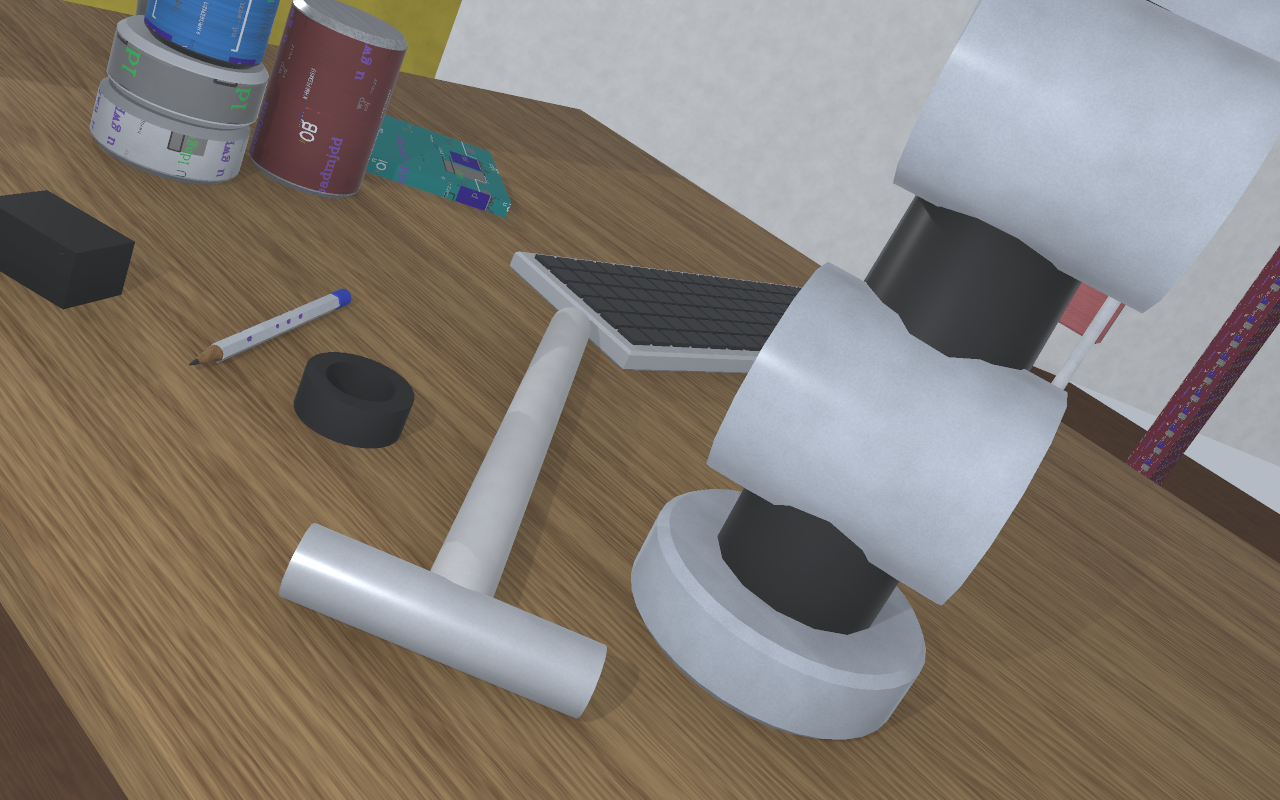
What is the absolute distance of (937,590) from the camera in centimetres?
41.4

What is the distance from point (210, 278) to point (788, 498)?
319 millimetres

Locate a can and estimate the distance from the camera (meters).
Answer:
[165,140], 0.624 meters

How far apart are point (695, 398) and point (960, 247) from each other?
11.58 inches

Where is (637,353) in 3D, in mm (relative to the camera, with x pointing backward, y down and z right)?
(-679, -29, -2)

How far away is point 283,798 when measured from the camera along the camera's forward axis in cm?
30.8

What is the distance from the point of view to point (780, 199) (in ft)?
13.901

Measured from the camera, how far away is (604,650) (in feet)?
1.257

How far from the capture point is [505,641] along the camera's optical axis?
0.372m

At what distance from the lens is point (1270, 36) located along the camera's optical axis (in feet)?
1.325

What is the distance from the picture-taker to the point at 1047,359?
466.2 centimetres

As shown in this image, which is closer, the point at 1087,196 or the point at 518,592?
the point at 1087,196

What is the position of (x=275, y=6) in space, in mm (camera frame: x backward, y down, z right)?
(-634, -226, -209)

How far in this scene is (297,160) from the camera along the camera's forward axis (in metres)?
0.698

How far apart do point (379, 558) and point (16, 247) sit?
0.236 meters

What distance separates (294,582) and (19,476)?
0.103 meters

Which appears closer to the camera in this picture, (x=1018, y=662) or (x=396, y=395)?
(x=396, y=395)

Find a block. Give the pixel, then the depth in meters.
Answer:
(61, 250), 0.466 meters

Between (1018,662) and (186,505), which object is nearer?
(186,505)
